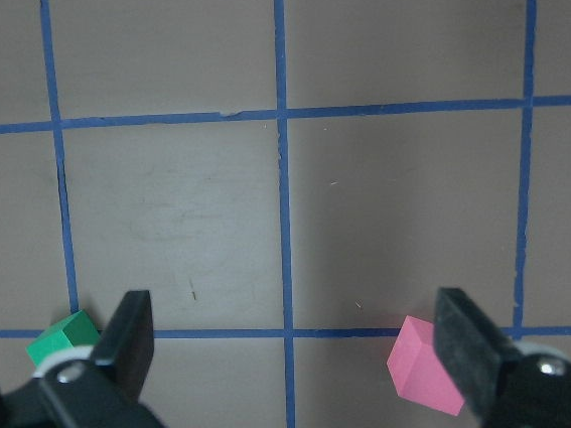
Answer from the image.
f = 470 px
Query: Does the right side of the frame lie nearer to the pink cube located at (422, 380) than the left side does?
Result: yes
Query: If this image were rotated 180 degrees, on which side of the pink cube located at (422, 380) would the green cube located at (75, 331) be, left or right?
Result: right
